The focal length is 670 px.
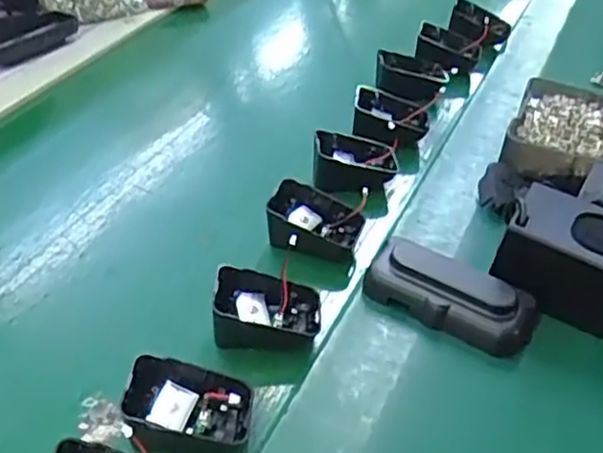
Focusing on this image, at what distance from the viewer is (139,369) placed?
0.368 metres

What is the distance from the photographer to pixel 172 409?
368mm

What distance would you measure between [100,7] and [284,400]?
0.602m

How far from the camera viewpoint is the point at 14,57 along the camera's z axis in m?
0.722

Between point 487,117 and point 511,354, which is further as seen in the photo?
point 487,117

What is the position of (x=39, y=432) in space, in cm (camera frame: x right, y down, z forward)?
(-19.4, 15.2, 49.1)

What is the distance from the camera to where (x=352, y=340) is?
42.4cm

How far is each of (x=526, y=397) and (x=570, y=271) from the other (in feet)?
0.271

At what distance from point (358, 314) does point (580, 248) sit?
144 millimetres

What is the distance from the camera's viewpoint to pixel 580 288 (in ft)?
1.397

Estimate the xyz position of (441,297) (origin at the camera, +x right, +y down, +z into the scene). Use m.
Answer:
(0.088, 0.045, 0.428)

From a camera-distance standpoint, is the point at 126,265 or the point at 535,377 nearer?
the point at 535,377

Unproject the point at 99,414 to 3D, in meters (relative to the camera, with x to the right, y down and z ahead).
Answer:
(-0.118, 0.109, 0.388)

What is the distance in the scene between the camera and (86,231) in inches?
20.25

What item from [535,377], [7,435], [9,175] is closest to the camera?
[535,377]

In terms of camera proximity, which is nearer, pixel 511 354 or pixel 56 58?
pixel 511 354

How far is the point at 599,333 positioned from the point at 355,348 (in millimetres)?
158

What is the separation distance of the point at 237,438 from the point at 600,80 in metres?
0.542

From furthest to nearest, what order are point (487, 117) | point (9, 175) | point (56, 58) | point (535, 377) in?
point (9, 175)
point (56, 58)
point (487, 117)
point (535, 377)

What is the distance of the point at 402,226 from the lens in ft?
1.661

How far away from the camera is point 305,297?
43.7 centimetres

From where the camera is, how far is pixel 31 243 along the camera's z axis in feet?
1.690

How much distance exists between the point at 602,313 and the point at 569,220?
6.1 centimetres
